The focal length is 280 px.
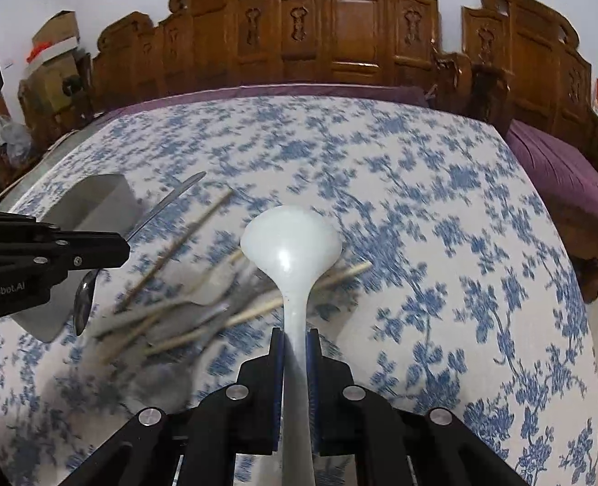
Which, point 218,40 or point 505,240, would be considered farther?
point 218,40

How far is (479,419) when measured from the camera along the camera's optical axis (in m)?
0.129

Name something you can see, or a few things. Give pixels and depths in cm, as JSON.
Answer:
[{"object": "white ladle spoon", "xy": [293, 253], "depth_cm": 13.5}, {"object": "tray", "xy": [95, 198], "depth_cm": 32.5}, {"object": "metal spoon bowl", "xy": [85, 294], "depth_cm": 13.6}]

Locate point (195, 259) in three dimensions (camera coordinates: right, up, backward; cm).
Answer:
(-9.6, -1.4, -24.8)

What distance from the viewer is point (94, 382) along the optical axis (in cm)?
16.2

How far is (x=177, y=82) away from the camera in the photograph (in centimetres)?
126.5

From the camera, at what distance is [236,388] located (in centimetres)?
7.6

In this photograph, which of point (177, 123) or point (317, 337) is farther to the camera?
point (177, 123)

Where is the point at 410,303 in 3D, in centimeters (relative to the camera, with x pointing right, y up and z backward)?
(8.5, -4.5, -19.9)

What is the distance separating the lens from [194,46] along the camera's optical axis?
1.135 m

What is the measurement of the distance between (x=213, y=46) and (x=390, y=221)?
4.565ft

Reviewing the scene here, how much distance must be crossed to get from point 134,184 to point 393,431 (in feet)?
1.439

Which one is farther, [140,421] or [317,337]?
[317,337]

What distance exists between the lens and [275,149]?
387mm

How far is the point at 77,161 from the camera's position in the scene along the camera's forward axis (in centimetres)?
52.3

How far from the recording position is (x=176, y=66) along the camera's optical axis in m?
1.218

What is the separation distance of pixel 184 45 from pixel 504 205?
1.586 metres

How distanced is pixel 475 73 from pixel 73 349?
1.010 meters
